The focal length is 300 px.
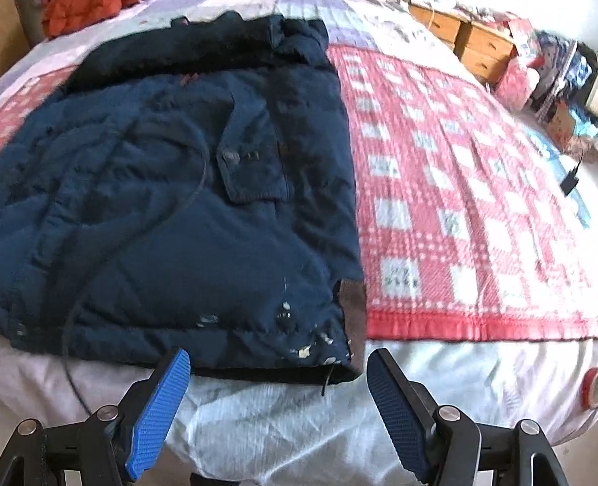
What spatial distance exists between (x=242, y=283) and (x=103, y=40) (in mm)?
1111

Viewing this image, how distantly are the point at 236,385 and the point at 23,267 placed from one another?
0.252 m

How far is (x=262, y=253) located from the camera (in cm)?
23.6

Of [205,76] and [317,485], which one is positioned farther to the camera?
[205,76]

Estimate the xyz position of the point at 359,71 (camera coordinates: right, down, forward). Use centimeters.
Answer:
(12.7, -35.5, 54.8)

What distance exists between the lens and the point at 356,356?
0.651ft

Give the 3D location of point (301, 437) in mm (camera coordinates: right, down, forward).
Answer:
(4, 146, 195)

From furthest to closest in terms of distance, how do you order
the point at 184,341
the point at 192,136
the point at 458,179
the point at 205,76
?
the point at 205,76
the point at 458,179
the point at 192,136
the point at 184,341

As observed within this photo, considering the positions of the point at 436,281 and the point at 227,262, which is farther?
the point at 436,281

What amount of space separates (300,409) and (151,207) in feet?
0.715

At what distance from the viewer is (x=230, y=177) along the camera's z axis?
292 mm

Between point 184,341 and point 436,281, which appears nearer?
point 184,341

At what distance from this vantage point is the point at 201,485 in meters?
0.436

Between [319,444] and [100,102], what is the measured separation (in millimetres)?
576

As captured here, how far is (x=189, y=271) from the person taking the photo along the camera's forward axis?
8.54 inches

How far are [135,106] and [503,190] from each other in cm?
58.3

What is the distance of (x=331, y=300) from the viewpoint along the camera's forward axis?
224mm

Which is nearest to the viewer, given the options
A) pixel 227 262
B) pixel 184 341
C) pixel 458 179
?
pixel 184 341

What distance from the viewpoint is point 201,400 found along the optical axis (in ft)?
0.650

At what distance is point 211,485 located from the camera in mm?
441

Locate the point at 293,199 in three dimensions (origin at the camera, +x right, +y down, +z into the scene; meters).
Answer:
(-0.005, -0.041, 0.284)

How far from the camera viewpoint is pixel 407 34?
0.852 metres

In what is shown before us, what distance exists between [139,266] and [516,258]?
0.420 m
